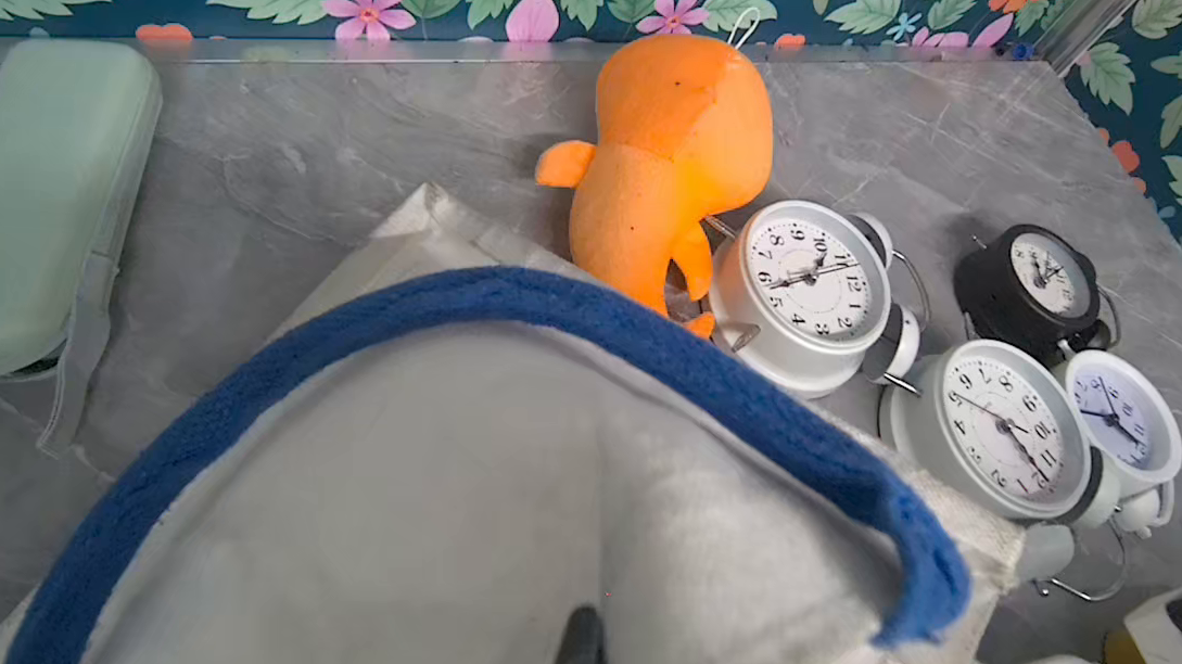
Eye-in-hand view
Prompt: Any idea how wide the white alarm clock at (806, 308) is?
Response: Looks like 0.117 m.

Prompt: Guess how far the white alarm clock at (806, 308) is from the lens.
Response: Depth: 0.445 m.

